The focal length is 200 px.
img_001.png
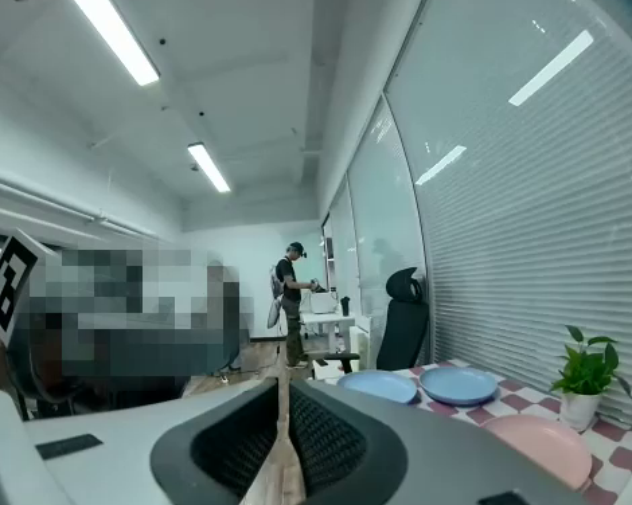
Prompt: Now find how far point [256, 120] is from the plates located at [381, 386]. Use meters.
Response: 3.19 m

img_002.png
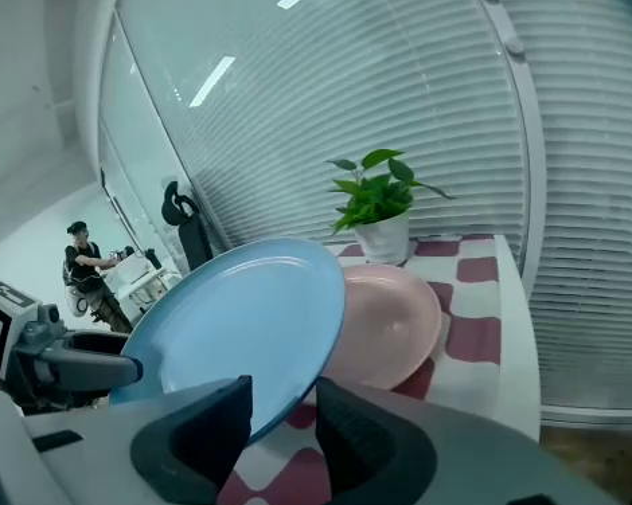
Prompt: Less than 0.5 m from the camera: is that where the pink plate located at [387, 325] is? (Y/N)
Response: Y

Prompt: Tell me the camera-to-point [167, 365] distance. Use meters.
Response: 0.15 m

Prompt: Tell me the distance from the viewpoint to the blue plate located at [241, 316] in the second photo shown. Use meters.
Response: 0.17 m

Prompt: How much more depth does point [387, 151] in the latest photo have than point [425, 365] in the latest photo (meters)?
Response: 0.17 m

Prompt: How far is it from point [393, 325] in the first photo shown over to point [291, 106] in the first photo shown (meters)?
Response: 2.80 m

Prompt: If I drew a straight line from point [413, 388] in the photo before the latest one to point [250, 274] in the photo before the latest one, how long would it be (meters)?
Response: 3.83 m

